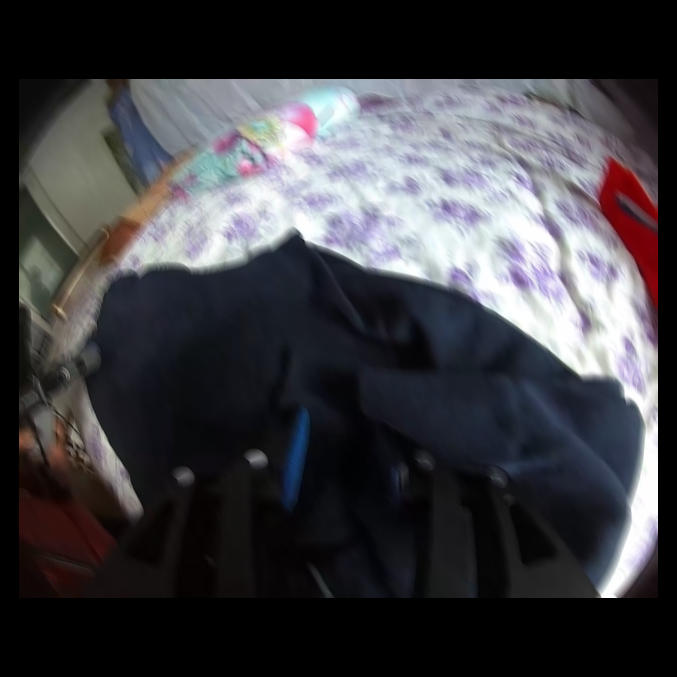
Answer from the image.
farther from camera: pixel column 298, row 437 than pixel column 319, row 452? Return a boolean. False
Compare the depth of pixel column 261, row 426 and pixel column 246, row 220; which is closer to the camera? Pixel column 261, row 426.
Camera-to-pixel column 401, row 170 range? Around 9.7 inches.
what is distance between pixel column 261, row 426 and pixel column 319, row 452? Around 1.5 inches.
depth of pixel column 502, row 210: Around 6.7 inches.
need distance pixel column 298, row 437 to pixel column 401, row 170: Around 12.7 inches.
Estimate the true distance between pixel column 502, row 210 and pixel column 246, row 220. Around 11.7 inches.
